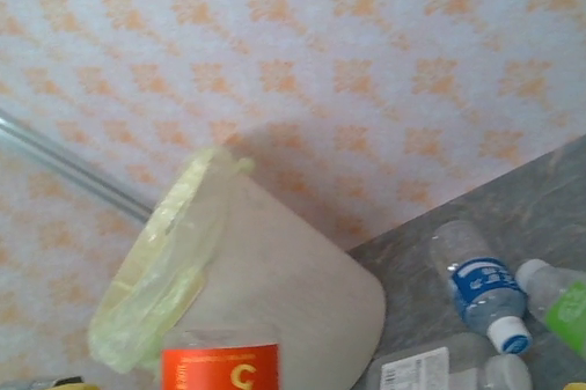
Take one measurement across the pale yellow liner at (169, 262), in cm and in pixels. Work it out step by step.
Real span ≈ 26.7 cm
Edge pixels: (108, 366), (233, 156)
Span in the image = √((233 − 108)² + (366 − 156)²) = 244 px
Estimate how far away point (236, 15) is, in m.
0.50
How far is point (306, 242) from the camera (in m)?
0.56
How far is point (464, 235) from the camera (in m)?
0.48
